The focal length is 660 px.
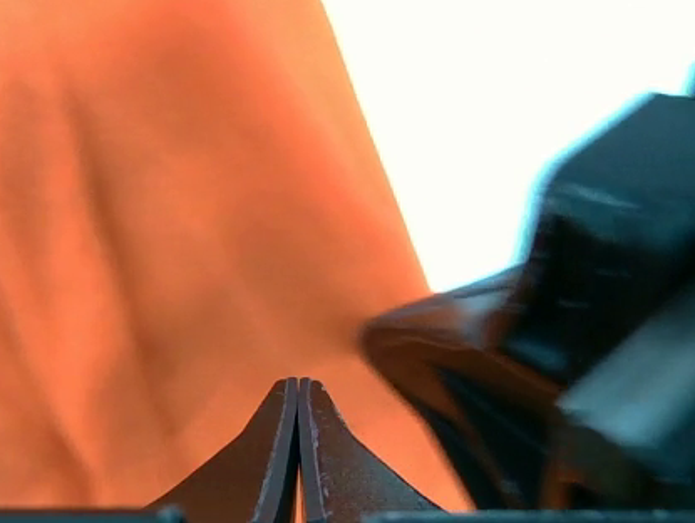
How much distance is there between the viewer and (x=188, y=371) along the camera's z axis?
0.16 meters

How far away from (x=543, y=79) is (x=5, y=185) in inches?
7.06

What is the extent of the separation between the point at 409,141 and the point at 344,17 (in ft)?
0.14

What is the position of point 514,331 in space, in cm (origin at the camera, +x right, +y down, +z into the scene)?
(2.4, 1.0, 9.5)

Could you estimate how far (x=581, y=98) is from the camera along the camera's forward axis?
0.816ft

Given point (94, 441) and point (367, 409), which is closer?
point (94, 441)

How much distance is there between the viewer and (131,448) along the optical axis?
14.8cm

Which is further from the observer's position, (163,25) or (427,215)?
(427,215)

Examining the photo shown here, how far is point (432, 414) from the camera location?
0.538ft

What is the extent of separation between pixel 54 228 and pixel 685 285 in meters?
0.13

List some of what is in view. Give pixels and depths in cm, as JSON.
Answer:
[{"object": "orange cloth", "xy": [66, 156], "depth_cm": 15.2}]

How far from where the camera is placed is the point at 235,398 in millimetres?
165

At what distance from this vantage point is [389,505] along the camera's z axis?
0.256ft

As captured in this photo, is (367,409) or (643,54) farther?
(643,54)

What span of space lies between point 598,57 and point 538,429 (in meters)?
0.18

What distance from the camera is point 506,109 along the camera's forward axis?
9.06 inches

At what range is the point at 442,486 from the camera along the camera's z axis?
0.630 ft

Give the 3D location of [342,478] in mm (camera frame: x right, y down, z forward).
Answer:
(-1, 29, 87)
